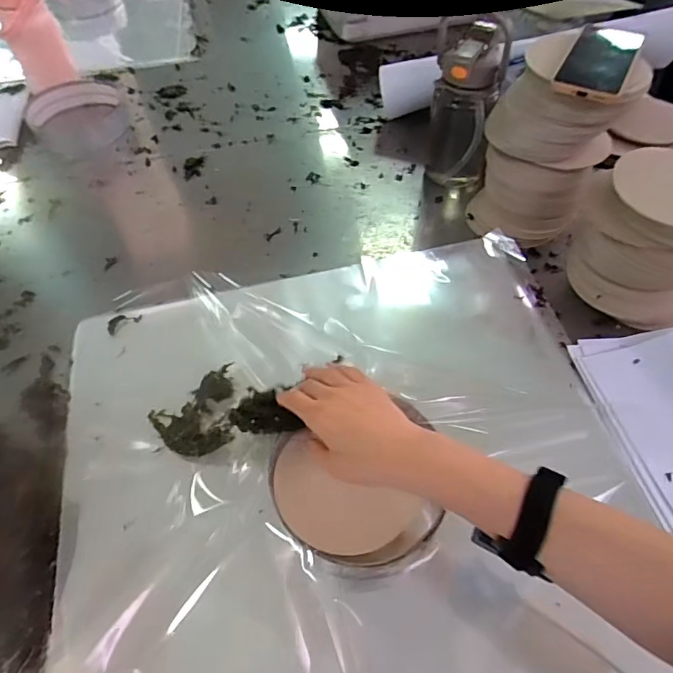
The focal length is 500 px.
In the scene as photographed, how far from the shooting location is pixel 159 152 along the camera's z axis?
910 mm

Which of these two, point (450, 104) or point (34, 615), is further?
point (450, 104)

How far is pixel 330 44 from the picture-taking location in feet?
3.830

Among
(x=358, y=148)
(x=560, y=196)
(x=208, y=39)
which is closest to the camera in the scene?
(x=560, y=196)

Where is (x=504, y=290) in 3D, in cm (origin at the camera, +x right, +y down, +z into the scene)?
(23.3, -6.3, 69.1)

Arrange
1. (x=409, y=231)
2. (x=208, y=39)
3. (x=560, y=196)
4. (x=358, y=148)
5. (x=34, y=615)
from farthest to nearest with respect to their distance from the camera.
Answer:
(x=208, y=39) > (x=358, y=148) > (x=409, y=231) > (x=560, y=196) > (x=34, y=615)

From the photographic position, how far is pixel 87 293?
69.7 cm

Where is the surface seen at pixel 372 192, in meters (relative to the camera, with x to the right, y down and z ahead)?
(0.060, -0.242, 0.839)

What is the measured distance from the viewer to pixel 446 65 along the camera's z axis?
2.336ft

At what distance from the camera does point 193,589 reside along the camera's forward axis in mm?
457

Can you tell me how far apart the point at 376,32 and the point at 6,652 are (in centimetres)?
123.2

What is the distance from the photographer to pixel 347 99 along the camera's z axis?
99.5cm

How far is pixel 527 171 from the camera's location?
2.275 ft

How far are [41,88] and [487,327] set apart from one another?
3.163 ft

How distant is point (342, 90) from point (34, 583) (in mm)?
971

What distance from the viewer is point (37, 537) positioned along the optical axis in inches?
18.86

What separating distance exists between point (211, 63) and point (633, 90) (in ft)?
2.868

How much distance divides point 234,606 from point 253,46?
3.762ft

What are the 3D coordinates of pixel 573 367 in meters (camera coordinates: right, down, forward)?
(0.292, 0.038, 0.615)

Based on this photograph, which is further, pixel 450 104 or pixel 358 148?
pixel 358 148

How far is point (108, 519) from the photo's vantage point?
1.679 ft

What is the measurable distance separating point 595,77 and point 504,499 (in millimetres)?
504

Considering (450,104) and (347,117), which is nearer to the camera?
(450,104)
